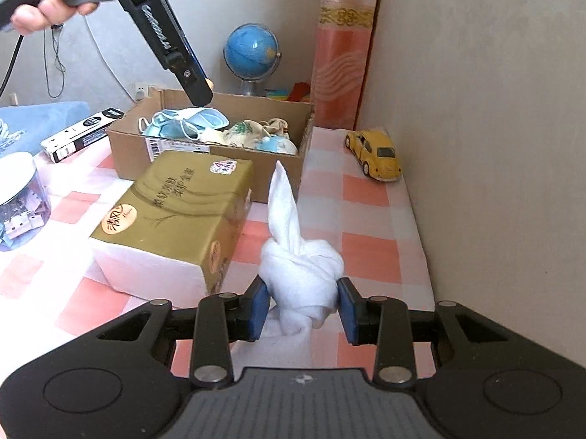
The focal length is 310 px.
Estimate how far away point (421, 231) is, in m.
0.318
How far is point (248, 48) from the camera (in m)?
0.955
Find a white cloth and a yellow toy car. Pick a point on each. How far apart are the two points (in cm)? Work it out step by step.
White cloth: at (300, 272), depth ≈ 12.7 cm
Yellow toy car: at (376, 154), depth ≈ 38.4 cm
Difference across the image ≈ 13.2 cm
Depth difference = 38.4 − 12.7 = 25.7 cm
Total distance = √(difference across the image² + depth difference²) = √(13.2² + 25.7²) = 28.9 cm
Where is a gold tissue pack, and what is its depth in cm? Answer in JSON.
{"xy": [176, 213], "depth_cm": 21.2}
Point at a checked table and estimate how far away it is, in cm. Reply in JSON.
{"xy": [365, 192], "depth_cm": 36.7}
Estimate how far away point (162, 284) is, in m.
0.198
